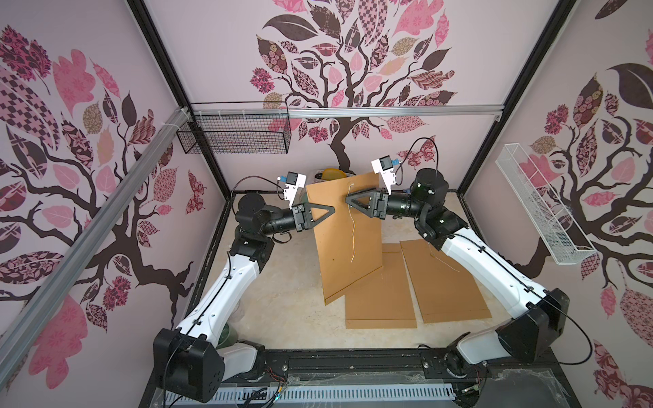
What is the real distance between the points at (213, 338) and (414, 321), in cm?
65.8
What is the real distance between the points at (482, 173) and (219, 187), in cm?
124.1
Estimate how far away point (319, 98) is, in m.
0.922
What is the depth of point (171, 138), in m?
0.818
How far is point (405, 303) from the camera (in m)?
0.883
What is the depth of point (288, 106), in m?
0.924
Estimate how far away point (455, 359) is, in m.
0.656
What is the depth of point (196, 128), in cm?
94.6
